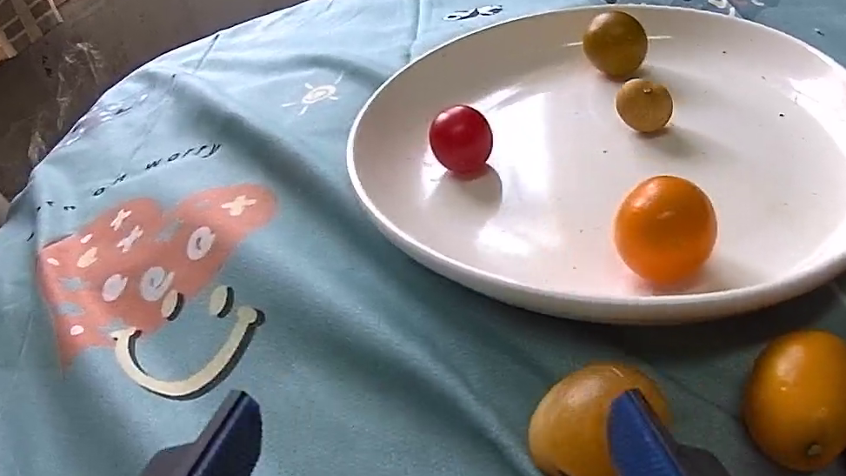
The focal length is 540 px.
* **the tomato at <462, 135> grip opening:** 2.8 cm
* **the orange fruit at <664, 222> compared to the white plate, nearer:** The orange fruit
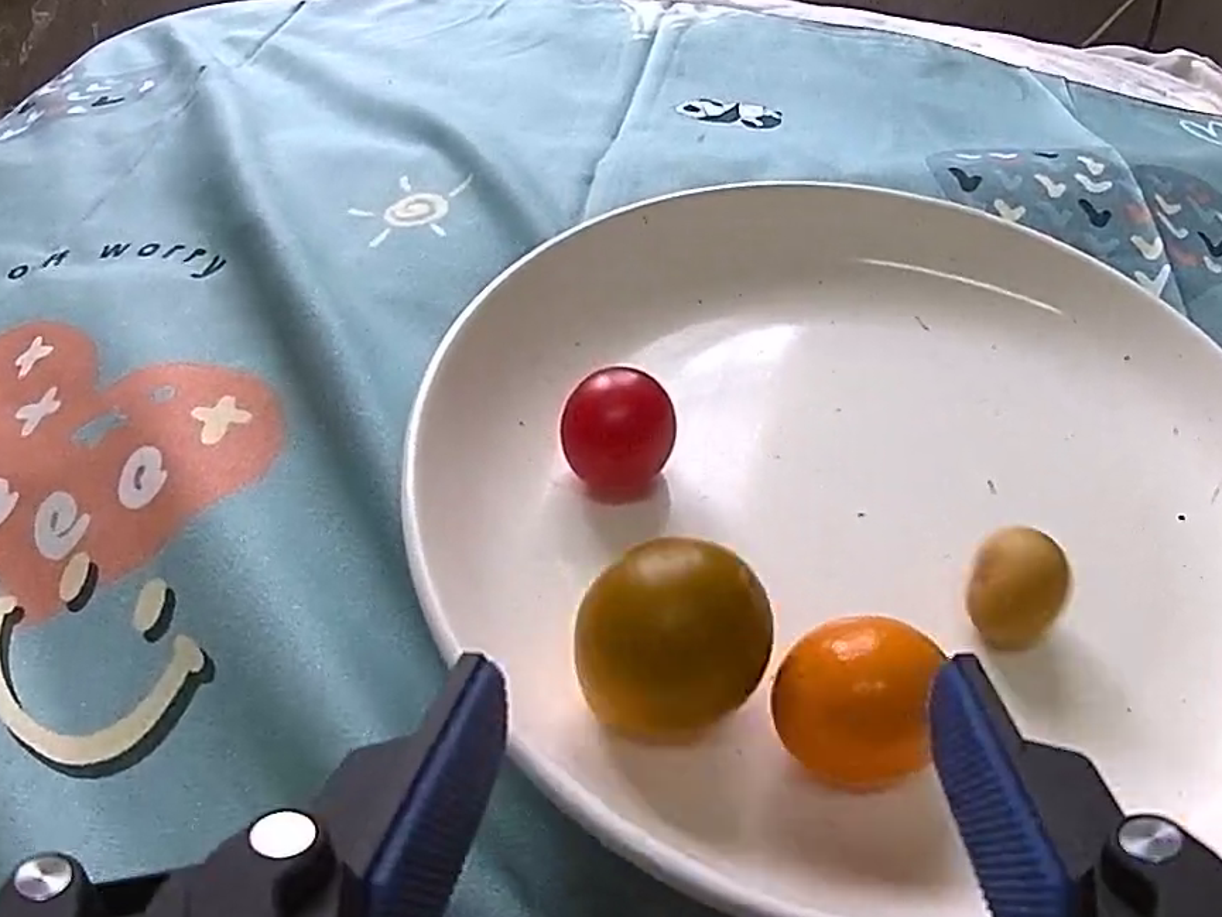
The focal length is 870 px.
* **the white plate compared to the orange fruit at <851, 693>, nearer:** The orange fruit
